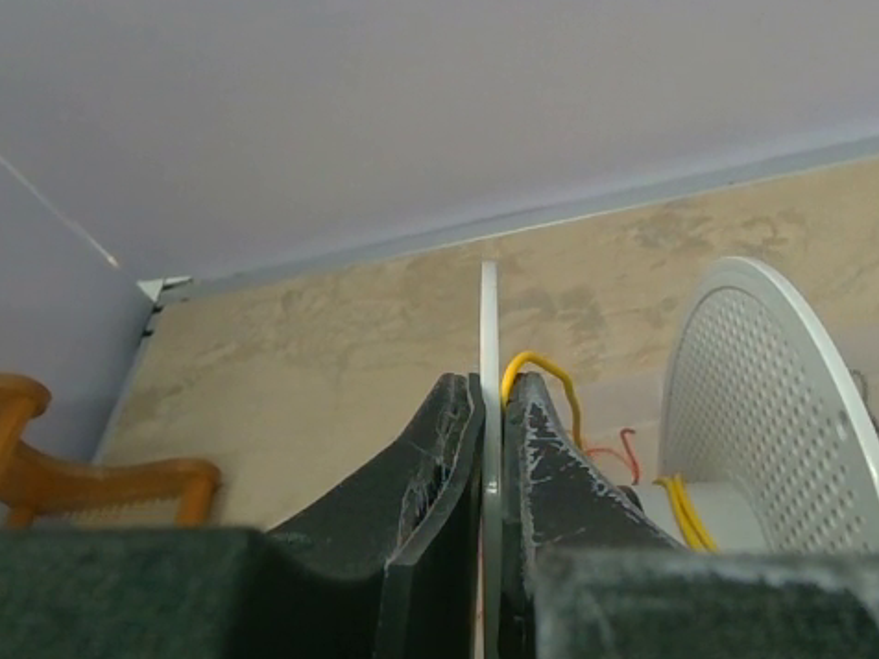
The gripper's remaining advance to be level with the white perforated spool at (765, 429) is 1.5 centimetres.
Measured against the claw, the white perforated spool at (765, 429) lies right.
